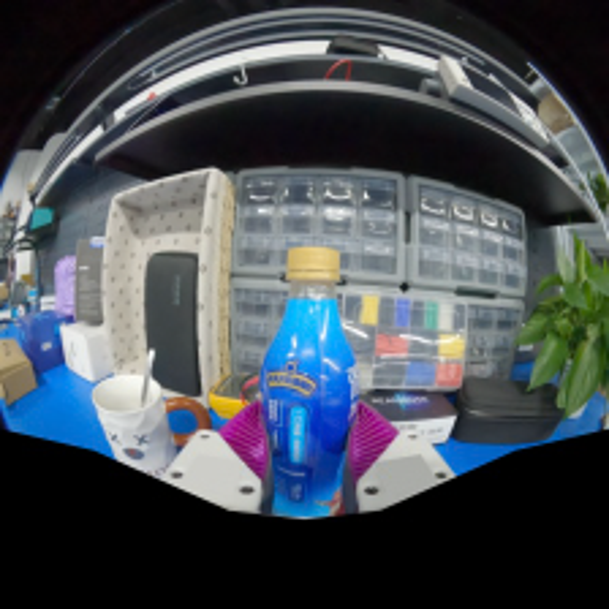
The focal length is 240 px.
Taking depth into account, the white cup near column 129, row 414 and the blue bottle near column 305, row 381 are 6 inches apart.
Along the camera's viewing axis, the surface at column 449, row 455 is 8 inches out.
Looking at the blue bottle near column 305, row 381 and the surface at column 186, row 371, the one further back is the surface at column 186, row 371.
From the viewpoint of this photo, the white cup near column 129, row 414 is 5 inches away.
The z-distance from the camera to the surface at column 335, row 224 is 14 inches.
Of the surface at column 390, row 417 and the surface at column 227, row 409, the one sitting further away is the surface at column 227, row 409.
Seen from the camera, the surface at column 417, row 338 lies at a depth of 12 inches.
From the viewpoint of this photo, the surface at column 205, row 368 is 12 inches away.
